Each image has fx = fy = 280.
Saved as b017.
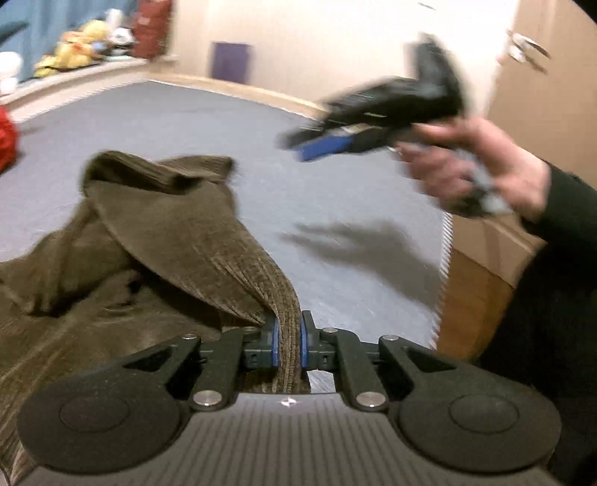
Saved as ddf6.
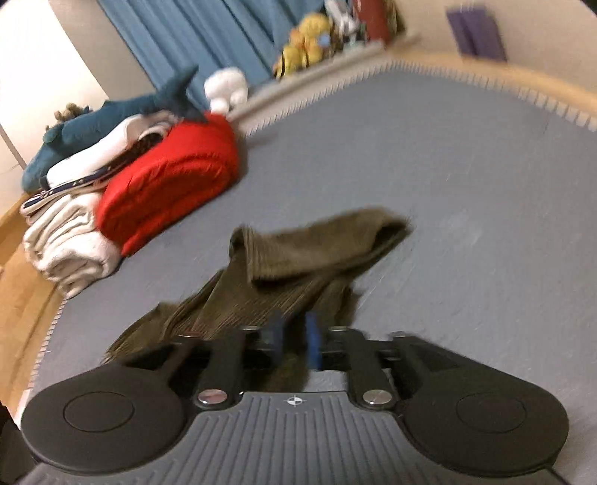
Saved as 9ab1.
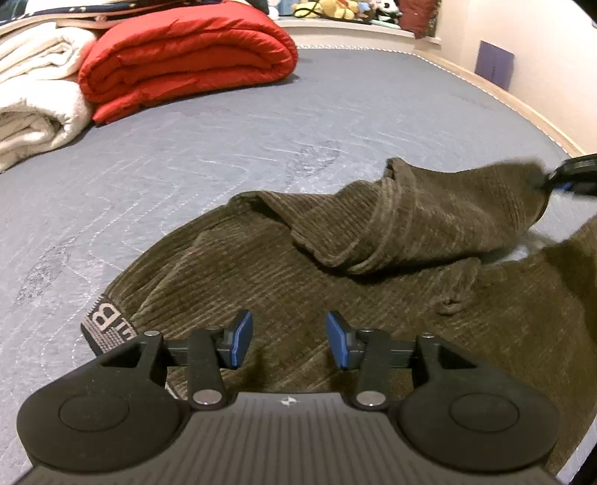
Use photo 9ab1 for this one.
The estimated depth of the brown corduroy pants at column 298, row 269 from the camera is 0.247 m.
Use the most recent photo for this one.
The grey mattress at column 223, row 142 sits 0.460 m from the camera.
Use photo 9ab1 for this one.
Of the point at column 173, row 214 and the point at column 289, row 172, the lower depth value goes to the point at column 173, row 214.
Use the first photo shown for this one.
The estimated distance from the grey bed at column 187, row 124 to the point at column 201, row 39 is 1.132 m.
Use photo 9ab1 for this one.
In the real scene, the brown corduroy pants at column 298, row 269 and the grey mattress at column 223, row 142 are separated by 0.326 m, point to point.
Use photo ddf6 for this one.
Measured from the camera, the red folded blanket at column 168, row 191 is 0.844 m away.
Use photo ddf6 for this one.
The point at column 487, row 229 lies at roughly 0.294 m from the camera.
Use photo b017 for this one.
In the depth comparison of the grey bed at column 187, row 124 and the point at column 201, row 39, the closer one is the grey bed at column 187, row 124.
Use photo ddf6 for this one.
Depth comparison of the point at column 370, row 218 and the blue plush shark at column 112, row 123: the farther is the blue plush shark at column 112, row 123.
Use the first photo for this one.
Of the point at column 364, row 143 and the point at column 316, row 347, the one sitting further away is the point at column 364, row 143.
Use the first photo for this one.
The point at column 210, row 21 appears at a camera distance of 1.208 m.
